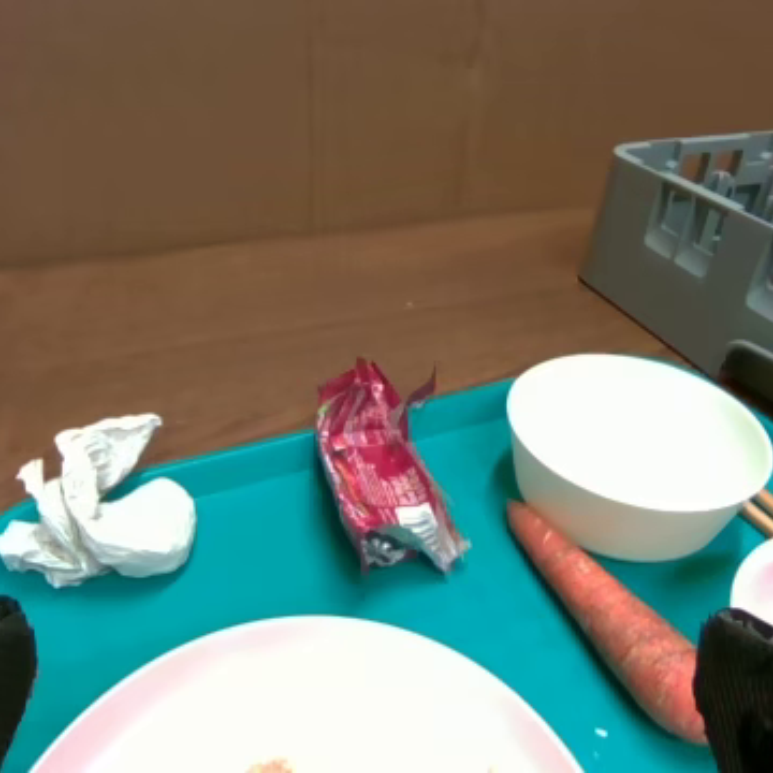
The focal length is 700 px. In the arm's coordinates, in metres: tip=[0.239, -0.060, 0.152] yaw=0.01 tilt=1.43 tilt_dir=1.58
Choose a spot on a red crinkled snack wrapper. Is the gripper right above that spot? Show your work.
Red crinkled snack wrapper: at (381, 467)
Going straight down, the gripper lands: below the image
Offset right in the image ~ 0.012 m
Offset up in the image ~ 0.207 m
Image right, in the arm's axes = (cos(yaw), sin(yaw)) = (cos(0.01), sin(0.01)) = (1.000, 0.010)
Image up, in the arm's axes = (-sin(yaw), cos(yaw)) = (-0.010, 1.000)
Move = offset right * image right + offset up * image up = 0.012 * (1.000, 0.010) + 0.207 * (-0.010, 1.000) = (0.010, 0.207) m
Goal = tip + move = (0.239, -0.060) + (0.010, 0.207) = (0.249, 0.147) m
Length of the move = sqrt(0.010**2 + 0.207**2) = 0.207 m
Lined up (within 0.02 m)? 0.207 >= 0.02, so no
